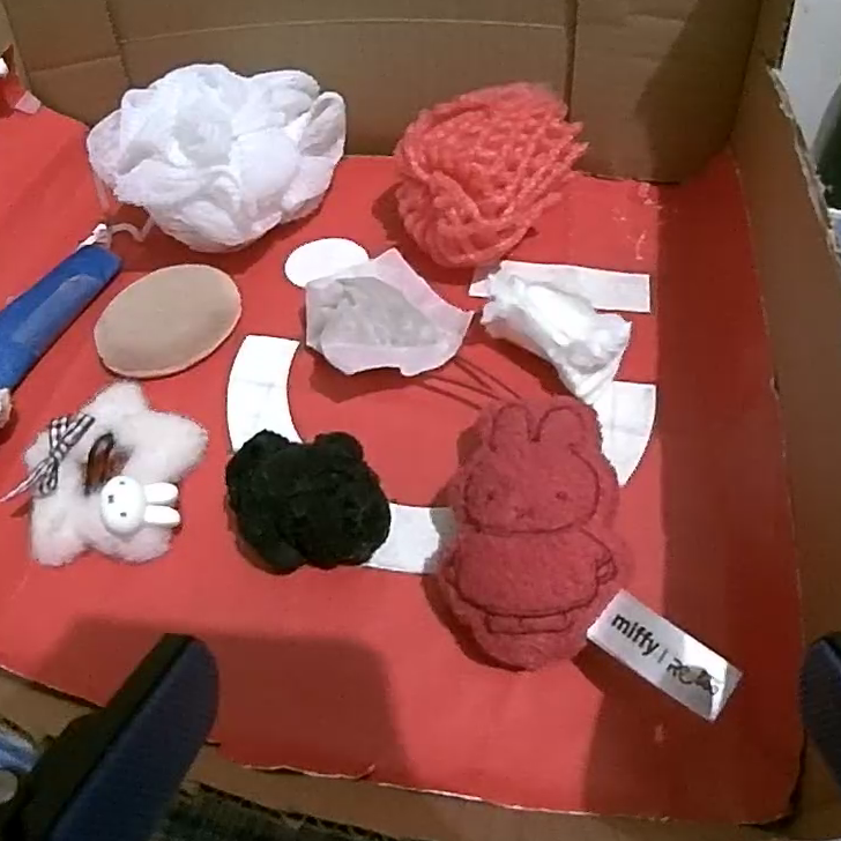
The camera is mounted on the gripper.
Told to pick the object farther left in the photo, which should the robot choose: the red plush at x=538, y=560 or the black pom?
the black pom
If a sheet were pulled sideways across the picture so it covered the black pom before the red plush, which side would it come from, left or right?
left
